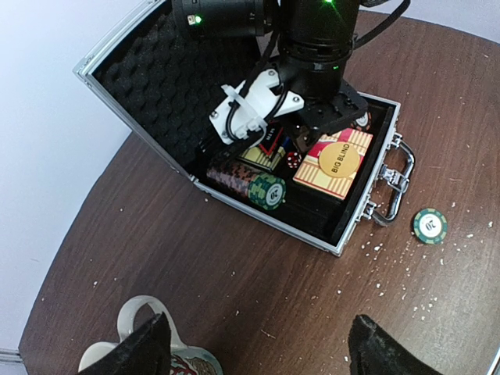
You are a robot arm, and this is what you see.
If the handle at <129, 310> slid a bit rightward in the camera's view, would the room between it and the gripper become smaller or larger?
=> smaller
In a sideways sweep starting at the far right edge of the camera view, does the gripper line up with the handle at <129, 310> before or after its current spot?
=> after
